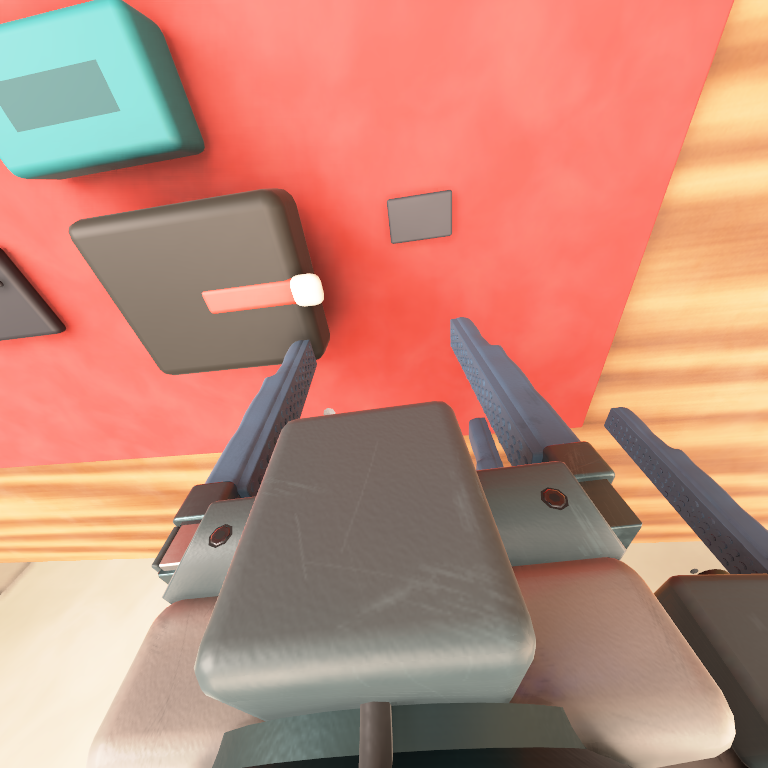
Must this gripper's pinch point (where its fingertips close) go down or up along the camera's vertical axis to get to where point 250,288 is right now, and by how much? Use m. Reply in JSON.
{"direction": "up", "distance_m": 0.025}

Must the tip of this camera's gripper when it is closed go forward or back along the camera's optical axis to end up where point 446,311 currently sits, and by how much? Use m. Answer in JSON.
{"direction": "forward", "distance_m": 0.040}

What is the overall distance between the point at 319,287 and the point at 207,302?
6.2cm

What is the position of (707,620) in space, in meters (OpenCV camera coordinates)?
(0.088, 0.064, 0.078)

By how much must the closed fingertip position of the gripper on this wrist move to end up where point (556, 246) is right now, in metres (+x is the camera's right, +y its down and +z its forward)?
(0.110, -0.062, 0.013)

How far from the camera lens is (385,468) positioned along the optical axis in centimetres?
4.0

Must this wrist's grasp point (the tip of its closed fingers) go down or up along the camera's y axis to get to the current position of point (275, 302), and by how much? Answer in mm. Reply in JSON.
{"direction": "up", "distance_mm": 19}

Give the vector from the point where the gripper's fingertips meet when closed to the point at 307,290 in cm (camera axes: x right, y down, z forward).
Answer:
(-3.7, -2.2, -2.4)

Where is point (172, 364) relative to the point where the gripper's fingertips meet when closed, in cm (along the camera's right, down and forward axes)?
(-12.9, 1.2, 1.0)

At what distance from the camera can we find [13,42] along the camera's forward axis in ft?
0.39

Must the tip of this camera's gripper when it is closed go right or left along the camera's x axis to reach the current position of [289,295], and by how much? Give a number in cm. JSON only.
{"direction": "left", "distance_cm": 4.8}

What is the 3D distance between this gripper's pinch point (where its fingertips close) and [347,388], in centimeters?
9.2

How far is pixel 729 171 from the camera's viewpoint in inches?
6.38

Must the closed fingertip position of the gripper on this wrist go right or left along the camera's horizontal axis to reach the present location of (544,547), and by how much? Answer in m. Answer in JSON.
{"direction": "right", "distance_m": 0.029}

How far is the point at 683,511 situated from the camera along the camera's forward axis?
14.3 centimetres

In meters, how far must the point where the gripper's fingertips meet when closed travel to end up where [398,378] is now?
0.08

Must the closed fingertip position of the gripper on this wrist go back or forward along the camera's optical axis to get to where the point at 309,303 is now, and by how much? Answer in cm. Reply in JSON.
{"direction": "back", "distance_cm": 1.9}

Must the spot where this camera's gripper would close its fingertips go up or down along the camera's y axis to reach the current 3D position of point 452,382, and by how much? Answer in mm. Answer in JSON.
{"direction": "down", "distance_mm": 23}
